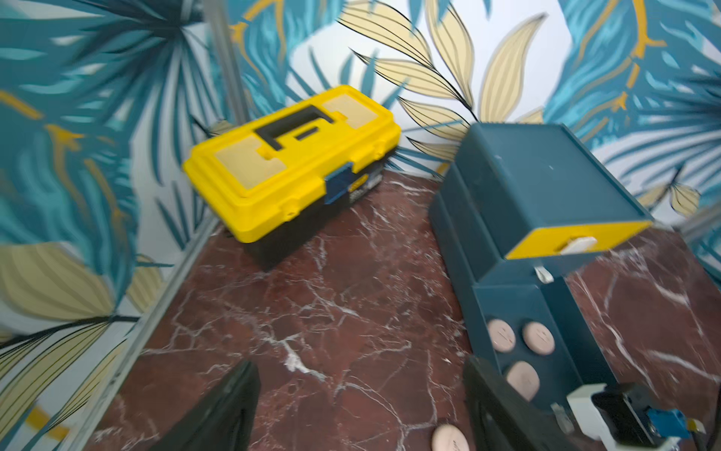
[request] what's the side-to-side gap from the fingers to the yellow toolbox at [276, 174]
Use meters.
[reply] Probably 0.120 m to the left.
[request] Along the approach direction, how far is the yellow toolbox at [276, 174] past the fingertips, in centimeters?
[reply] Estimated 29.1 cm.
